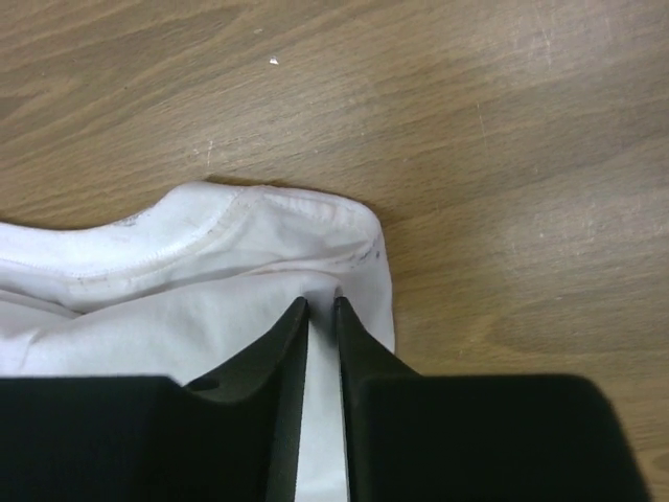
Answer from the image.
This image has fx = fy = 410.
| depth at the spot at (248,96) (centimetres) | 15.0 |
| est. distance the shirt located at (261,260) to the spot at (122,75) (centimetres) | 9.0 |
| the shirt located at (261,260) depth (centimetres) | 16.1 |
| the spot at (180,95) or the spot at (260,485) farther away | spot at (180,95) |
